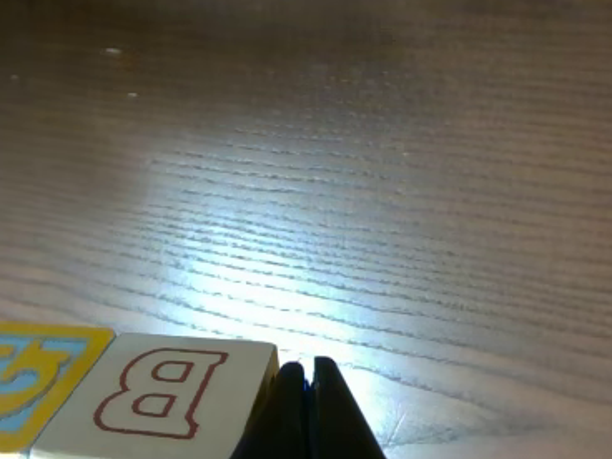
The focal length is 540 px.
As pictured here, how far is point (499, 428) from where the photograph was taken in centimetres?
22.5

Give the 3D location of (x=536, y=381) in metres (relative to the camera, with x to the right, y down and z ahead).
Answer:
(0.091, 0.060, 0.217)

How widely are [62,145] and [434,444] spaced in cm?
19.8

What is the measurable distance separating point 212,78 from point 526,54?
0.112 meters

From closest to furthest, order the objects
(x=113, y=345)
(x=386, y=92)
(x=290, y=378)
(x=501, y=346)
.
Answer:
1. (x=290, y=378)
2. (x=113, y=345)
3. (x=386, y=92)
4. (x=501, y=346)

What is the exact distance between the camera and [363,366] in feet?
0.739

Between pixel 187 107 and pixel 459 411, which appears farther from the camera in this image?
pixel 459 411

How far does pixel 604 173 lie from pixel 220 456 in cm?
16.9

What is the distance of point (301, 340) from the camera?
8.88 inches

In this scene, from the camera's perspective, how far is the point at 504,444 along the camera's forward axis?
0.746 ft

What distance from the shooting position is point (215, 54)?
0.196m

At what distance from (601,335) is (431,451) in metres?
0.084

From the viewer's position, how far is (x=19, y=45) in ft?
0.673

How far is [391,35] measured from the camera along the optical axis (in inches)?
7.35

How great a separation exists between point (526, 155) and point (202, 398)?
0.489 ft

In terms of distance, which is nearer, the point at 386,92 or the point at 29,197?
the point at 386,92

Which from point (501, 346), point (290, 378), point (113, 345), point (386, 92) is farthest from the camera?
point (501, 346)

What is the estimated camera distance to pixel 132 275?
0.748 feet

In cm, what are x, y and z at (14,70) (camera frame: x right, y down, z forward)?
(-11.6, -6.3, 20.8)

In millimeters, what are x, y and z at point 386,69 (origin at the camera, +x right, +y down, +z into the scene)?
(29, -57, 190)

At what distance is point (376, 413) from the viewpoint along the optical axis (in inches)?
9.09

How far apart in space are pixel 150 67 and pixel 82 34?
30mm

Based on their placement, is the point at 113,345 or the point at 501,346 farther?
the point at 501,346
